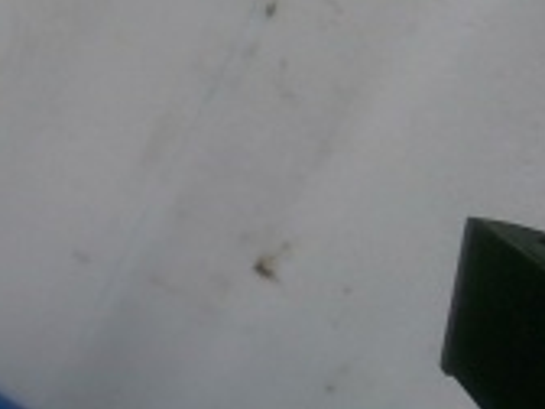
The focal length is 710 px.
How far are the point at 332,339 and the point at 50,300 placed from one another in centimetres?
9.0

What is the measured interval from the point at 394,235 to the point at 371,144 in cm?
2.7

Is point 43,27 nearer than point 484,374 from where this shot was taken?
No

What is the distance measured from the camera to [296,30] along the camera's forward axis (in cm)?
20.9

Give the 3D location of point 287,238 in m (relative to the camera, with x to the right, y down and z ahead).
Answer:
(0.003, 0.010, 0.218)

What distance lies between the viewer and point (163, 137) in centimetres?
21.3

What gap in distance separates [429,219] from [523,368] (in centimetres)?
12.2

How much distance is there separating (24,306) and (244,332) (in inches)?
2.85

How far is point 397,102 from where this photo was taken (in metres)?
0.21

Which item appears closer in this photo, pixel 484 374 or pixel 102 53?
pixel 484 374

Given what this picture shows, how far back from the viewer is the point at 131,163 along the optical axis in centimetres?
21.4

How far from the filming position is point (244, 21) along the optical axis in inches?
8.21

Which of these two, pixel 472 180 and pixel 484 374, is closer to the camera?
pixel 484 374

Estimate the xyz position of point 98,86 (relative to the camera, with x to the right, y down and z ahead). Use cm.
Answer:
(-5.3, -3.6, 21.1)

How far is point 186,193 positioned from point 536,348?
136mm

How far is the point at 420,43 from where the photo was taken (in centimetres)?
21.0

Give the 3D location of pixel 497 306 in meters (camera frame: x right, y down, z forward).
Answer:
(0.029, 0.014, 0.103)

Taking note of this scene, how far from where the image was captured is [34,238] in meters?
0.22

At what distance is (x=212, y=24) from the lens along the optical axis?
0.21 meters

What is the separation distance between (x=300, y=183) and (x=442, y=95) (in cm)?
4.5

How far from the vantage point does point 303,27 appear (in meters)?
0.21
